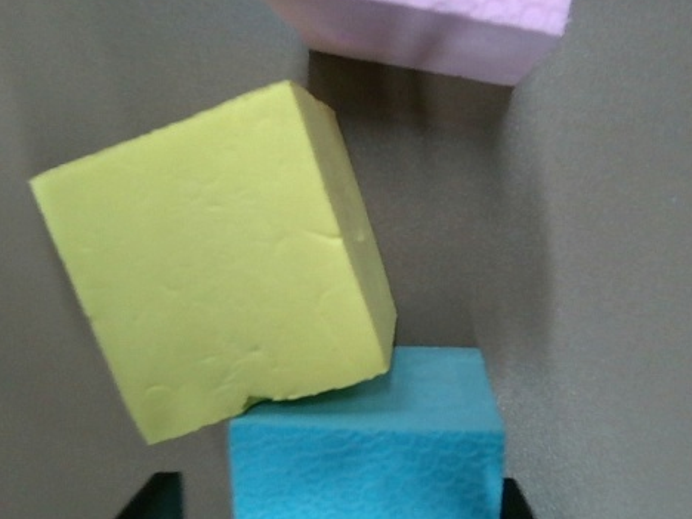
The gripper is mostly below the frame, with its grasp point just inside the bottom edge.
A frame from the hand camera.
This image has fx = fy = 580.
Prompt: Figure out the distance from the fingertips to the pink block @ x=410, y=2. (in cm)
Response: 13

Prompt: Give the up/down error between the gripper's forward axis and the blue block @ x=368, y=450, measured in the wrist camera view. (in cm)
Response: 3 up

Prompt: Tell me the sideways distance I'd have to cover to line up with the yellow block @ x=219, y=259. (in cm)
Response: 2 left

